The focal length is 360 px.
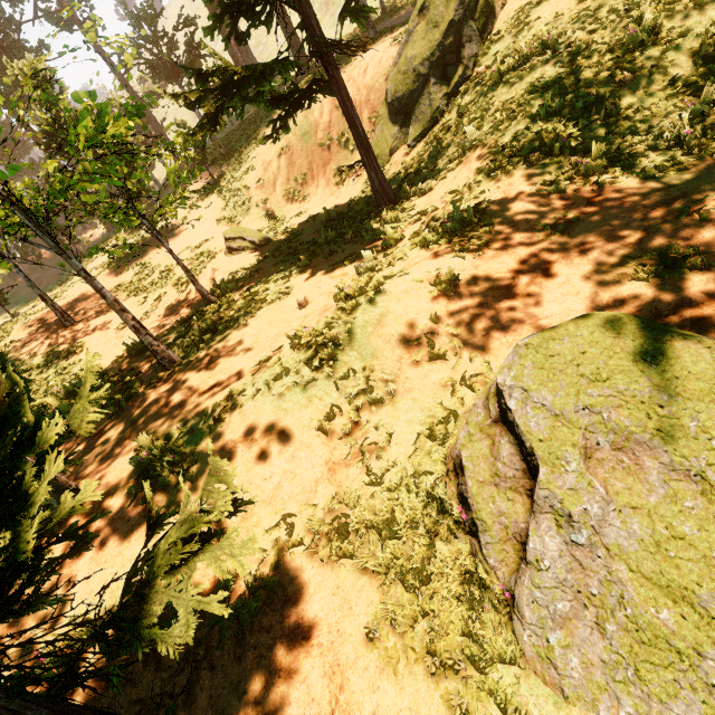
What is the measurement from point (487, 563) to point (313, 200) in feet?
56.8

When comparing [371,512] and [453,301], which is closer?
[371,512]

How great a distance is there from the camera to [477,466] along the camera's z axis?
3.50m

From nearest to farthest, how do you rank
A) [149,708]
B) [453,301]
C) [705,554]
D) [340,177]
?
1. [705,554]
2. [149,708]
3. [453,301]
4. [340,177]

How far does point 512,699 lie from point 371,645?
1185mm

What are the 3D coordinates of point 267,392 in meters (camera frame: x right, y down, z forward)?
(-1.48, 0.58, 5.88)

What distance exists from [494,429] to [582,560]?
124cm

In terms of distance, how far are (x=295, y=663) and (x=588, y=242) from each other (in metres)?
7.08

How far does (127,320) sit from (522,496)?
8590mm

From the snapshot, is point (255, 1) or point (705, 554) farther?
point (255, 1)

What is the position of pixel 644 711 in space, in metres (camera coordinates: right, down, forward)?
(1.85, 2.28, 2.30)

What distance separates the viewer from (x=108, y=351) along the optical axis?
1272 centimetres

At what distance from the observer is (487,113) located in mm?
10609

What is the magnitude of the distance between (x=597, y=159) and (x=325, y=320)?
6478 mm

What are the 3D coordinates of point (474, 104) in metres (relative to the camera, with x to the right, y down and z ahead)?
(3.71, -8.03, 11.35)

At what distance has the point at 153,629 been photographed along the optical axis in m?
2.40

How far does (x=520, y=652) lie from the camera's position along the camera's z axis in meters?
2.75

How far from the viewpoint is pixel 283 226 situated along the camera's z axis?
16.4 m

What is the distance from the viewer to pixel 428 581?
3.40 meters

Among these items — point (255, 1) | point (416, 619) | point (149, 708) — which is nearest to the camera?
point (416, 619)

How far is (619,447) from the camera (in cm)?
282

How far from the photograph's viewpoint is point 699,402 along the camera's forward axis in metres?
2.67

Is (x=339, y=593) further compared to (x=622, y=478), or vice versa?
(x=339, y=593)
